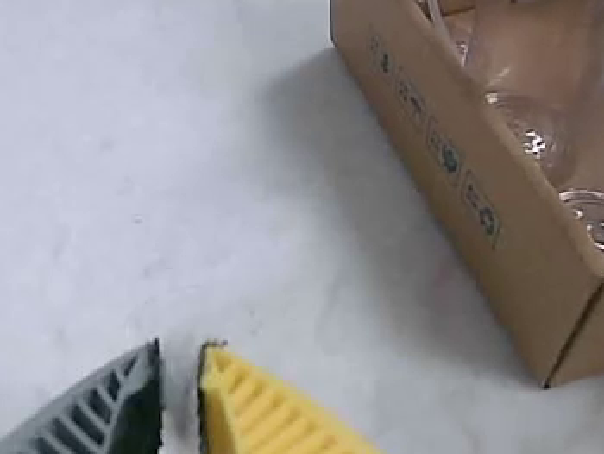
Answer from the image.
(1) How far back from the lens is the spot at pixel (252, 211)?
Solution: 283 millimeters
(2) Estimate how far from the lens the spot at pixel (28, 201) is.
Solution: 285 millimeters
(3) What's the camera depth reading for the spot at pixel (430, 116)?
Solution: 271 millimeters
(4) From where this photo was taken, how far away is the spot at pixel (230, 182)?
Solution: 292 millimeters
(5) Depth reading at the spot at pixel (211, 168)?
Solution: 296 millimeters
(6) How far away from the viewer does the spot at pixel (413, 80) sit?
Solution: 278 millimeters
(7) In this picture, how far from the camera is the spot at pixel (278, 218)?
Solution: 280 millimeters
